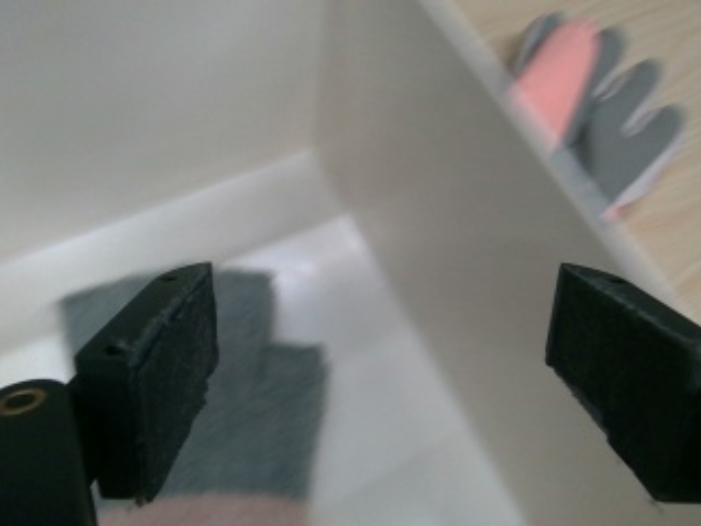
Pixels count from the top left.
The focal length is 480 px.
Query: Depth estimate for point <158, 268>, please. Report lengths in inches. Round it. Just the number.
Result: 9
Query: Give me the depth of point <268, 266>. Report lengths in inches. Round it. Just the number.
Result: 10
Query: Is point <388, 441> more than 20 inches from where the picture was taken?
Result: no
